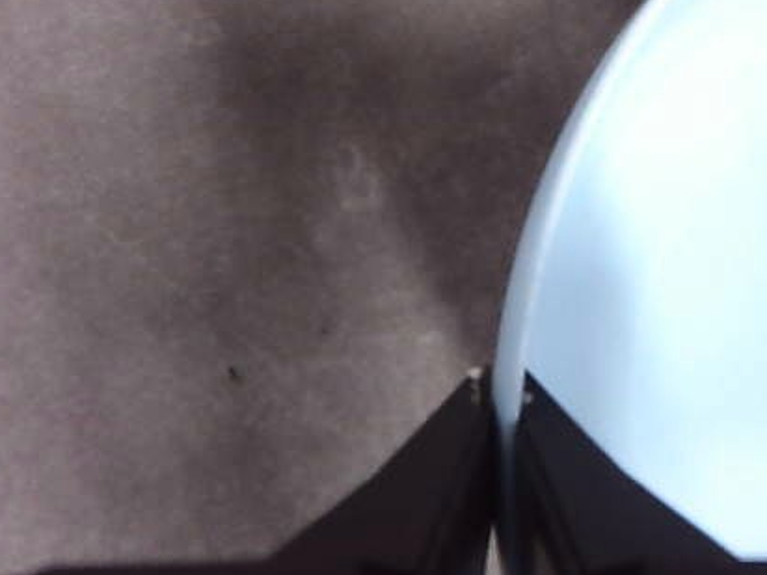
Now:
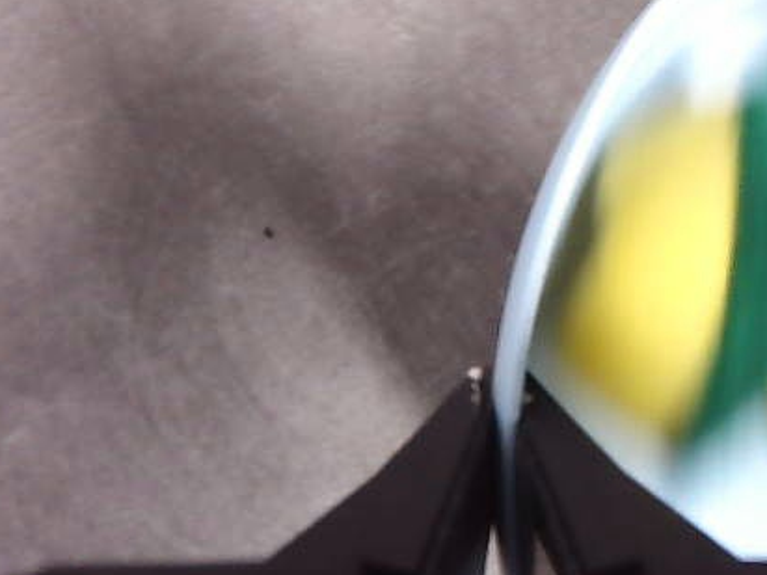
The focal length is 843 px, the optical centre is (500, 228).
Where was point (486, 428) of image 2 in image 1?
on the gripper
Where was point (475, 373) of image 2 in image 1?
on the gripper
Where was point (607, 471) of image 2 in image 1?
on the gripper
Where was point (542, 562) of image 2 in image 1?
on the gripper
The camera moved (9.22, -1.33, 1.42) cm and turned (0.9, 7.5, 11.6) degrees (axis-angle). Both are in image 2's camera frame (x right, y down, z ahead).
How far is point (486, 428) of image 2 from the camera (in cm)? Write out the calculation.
Same point in image 1: it moves with the camera, so can't triangulate
Depth by eye ≈ 11.1 cm
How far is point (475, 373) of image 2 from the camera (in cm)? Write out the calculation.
Same point in image 1: it moves with the camera, so can't triangulate
Depth by eye ≈ 13.0 cm
